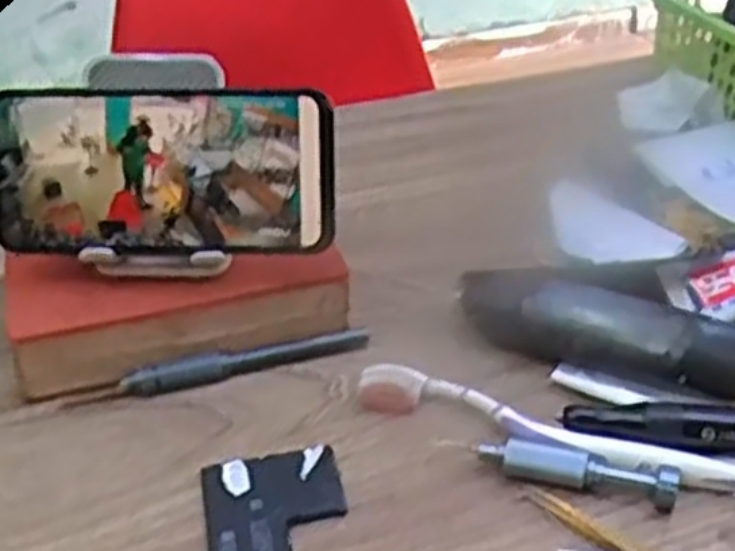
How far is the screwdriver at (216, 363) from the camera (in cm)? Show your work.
Edge pixels: (66, 403), (371, 334)
Physical size across the view ≈ 15.1 cm
Apparent size = √((371 - 66)² + (403 - 334)²) = 313 px
Focal length ≈ 1030 px
Distance = focal length × physical size / apparent size = 1030 × 15.1 / 313 = 49.7 cm
